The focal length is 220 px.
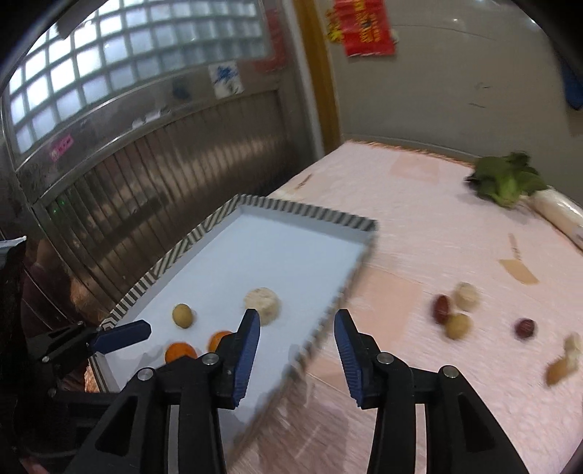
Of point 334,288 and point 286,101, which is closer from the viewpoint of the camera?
point 334,288

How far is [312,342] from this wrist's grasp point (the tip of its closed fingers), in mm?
38

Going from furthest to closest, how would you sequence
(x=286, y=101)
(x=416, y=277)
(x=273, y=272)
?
(x=286, y=101) → (x=273, y=272) → (x=416, y=277)

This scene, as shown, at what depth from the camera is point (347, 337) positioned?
93mm

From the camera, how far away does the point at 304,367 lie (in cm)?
16.4

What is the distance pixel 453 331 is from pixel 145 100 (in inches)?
21.00

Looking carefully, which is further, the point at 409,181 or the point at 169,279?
the point at 409,181

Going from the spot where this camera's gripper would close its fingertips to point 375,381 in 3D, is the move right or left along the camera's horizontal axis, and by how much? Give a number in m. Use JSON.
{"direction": "right", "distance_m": 0.028}

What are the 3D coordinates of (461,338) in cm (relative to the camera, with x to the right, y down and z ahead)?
(15.4, 7.3, 15.4)

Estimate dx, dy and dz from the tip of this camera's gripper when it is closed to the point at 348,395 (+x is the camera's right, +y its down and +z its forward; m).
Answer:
(0.043, 0.071, 0.019)

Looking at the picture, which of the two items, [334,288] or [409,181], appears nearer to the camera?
[334,288]

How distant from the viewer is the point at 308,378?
0.545ft

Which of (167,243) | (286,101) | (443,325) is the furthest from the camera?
(286,101)

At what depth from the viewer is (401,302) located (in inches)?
7.79

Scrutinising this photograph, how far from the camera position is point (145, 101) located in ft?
0.84

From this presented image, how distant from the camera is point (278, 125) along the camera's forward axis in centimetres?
53.8

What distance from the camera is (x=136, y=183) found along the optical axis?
0.31 m

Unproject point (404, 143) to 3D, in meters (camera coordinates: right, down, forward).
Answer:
(0.358, -0.370, 0.589)

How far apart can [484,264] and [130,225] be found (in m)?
0.55

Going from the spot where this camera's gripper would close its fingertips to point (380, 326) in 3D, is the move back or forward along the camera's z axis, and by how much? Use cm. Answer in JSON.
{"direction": "forward", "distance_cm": 5.7}

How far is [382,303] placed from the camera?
0.662 feet

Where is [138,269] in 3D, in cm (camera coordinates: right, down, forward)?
(-30.4, 2.2, 36.7)

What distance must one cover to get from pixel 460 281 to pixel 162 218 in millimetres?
489

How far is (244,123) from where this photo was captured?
45.4 cm

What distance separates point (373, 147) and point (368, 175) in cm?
18.6

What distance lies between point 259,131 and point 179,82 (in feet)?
0.82

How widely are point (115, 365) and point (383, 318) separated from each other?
1.039 feet
